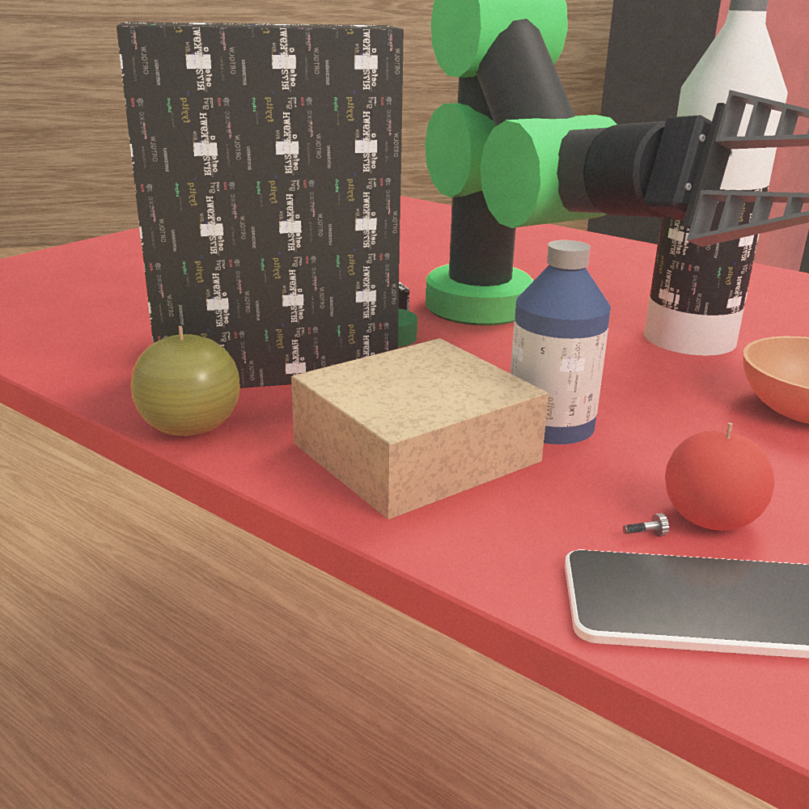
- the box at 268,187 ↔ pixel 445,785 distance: 33.2 inches.
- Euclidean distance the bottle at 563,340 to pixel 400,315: 10.0 inches.
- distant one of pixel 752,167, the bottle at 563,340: Pixel 752,167.
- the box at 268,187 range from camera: 26.0 inches.
